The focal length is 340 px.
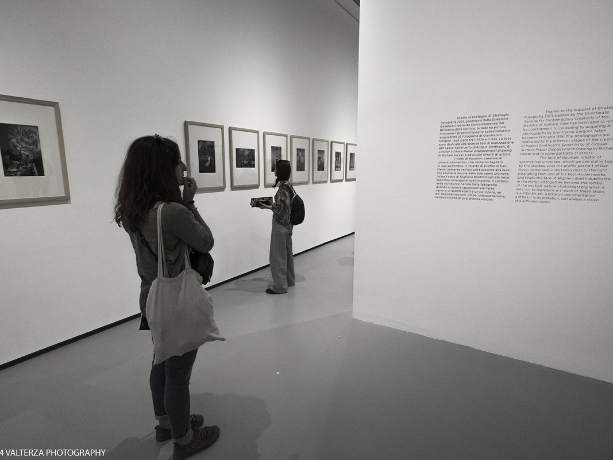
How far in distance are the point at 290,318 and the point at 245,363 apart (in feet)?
3.38

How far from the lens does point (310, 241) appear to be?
24.1ft

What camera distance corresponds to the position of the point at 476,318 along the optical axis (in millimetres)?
3302

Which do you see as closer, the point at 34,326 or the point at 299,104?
the point at 34,326

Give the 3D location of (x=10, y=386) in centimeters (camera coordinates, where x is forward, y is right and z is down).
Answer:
(273, -237, 126)

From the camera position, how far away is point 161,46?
391 centimetres

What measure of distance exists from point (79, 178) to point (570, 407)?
4617 millimetres

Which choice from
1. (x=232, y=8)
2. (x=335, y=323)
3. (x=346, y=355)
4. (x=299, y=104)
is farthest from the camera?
(x=299, y=104)

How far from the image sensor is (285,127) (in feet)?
19.9

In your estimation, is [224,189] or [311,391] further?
[224,189]

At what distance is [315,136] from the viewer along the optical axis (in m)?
7.04

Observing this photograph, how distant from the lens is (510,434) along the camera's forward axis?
2251 mm

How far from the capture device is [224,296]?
4653 mm

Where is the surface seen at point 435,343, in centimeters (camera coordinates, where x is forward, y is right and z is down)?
(345, 131, 115)

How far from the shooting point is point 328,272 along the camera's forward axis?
578 centimetres

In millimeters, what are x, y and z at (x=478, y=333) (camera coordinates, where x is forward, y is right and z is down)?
(3321, 1681, 1008)

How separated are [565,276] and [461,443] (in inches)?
66.3

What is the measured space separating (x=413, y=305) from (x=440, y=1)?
2896mm

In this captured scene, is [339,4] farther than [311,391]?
Yes

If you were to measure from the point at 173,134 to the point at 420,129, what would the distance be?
9.52 feet

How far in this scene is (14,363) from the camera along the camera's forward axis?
3016mm

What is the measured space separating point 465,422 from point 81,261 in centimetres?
366

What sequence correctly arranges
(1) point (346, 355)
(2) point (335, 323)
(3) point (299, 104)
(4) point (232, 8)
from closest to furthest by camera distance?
1. (1) point (346, 355)
2. (2) point (335, 323)
3. (4) point (232, 8)
4. (3) point (299, 104)
